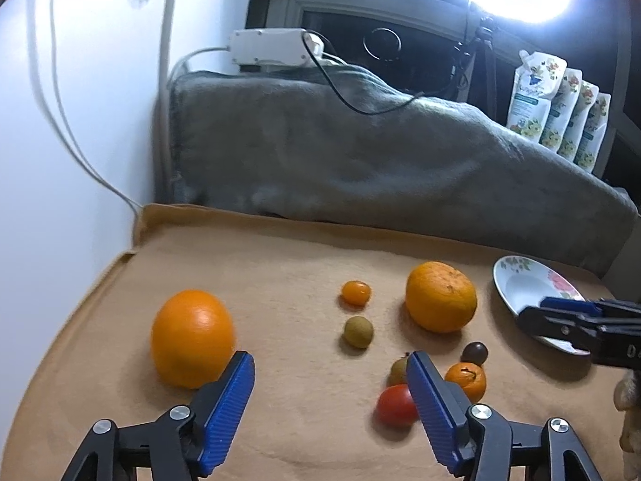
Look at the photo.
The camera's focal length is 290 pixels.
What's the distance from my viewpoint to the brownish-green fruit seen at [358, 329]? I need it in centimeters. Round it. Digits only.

23

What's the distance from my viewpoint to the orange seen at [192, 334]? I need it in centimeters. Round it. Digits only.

17

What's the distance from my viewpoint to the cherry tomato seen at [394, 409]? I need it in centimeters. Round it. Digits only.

17

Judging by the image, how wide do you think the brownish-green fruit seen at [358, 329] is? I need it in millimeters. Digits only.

25

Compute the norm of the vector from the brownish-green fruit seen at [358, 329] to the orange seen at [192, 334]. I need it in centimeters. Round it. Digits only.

13

